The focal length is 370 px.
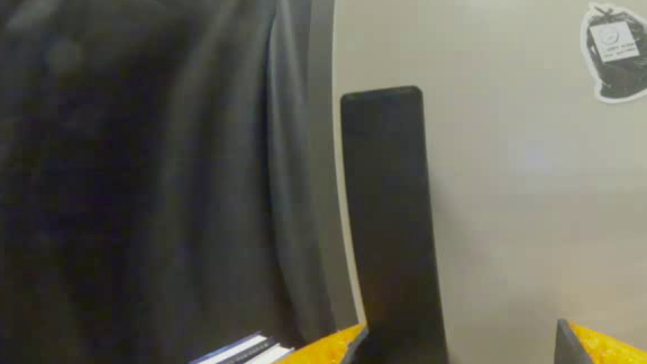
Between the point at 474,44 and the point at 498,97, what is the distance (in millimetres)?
26

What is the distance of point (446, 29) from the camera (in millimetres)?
126

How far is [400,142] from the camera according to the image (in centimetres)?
10.9

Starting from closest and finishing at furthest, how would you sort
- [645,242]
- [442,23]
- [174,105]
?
[645,242] < [442,23] < [174,105]

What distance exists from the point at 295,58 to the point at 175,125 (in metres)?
0.343

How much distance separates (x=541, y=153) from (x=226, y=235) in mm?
737

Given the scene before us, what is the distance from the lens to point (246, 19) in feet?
2.748

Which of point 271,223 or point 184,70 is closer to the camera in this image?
point 184,70

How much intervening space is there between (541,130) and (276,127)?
79.0 centimetres

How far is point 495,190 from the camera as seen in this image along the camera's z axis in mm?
121

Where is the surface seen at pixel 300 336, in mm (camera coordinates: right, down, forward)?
(-89, 423, 845)

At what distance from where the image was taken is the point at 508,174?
0.118 m

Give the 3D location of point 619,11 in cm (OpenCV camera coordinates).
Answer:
(10.3, -7.9, 9.2)

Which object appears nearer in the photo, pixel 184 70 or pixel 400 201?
pixel 400 201

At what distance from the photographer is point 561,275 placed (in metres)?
0.111

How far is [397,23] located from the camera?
13.5cm

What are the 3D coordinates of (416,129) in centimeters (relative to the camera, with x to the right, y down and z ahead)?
(2.7, -1.8, 10.7)

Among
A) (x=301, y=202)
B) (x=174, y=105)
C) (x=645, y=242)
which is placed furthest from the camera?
(x=301, y=202)

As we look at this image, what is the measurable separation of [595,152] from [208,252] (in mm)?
740

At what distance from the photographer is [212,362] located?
43.0 centimetres

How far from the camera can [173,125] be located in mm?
703

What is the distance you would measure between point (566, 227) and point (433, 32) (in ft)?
0.330

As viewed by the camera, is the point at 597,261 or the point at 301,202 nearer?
the point at 597,261
